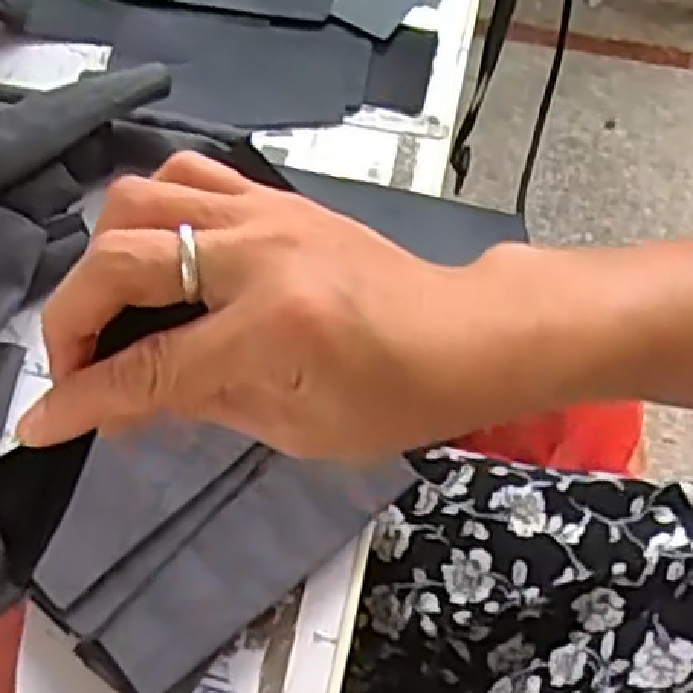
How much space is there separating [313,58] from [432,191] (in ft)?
0.353

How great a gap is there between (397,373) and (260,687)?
222 millimetres

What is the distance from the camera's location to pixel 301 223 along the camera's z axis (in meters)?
0.299

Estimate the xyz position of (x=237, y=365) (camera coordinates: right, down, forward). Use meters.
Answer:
(-0.029, 0.005, 0.283)

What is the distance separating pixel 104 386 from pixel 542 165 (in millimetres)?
1358

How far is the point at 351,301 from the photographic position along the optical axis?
284mm

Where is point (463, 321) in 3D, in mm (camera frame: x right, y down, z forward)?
(33, -8, 312)

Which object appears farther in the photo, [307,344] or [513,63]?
[513,63]

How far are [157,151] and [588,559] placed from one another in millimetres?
309

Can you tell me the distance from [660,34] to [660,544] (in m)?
1.355

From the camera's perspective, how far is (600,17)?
1.720m

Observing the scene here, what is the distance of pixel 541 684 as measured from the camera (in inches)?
20.15

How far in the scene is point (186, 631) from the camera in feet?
1.487

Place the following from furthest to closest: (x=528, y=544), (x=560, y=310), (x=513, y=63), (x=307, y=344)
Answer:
(x=513, y=63) → (x=528, y=544) → (x=560, y=310) → (x=307, y=344)

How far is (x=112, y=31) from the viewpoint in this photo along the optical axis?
0.623 metres

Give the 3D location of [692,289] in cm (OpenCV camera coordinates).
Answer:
(10.8, -1.8, 34.6)

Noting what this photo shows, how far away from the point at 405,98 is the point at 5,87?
22.8 cm

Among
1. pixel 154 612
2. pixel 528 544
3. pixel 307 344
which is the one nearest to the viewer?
pixel 307 344

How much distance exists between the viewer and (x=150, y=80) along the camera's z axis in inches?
21.47

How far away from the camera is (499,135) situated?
159.6 centimetres

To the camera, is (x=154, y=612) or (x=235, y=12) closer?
(x=154, y=612)

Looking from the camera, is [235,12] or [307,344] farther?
[235,12]

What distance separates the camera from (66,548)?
0.455 metres
